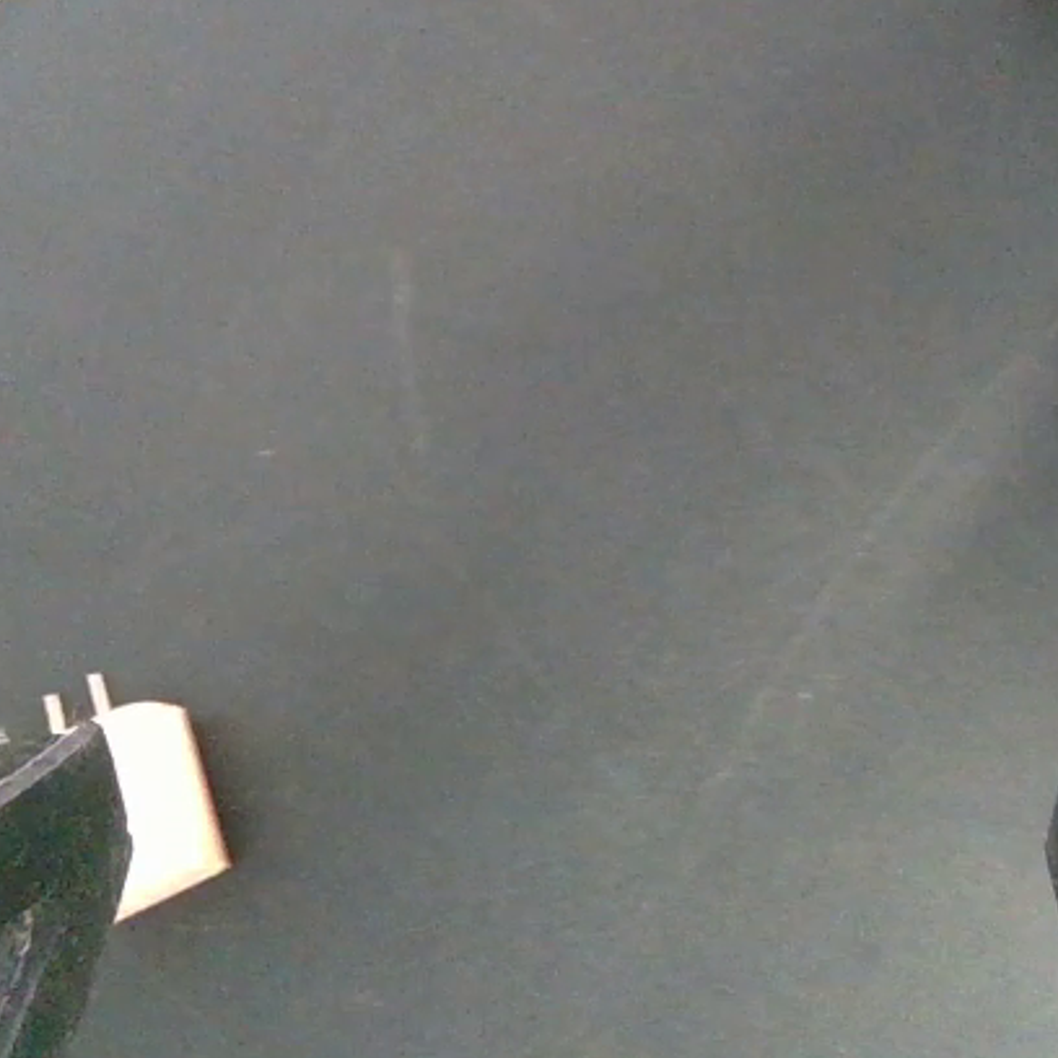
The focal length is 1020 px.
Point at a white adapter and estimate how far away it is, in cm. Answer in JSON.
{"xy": [175, 831], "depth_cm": 23.6}
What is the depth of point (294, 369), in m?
0.30
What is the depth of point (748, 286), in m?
0.28
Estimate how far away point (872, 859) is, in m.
0.23
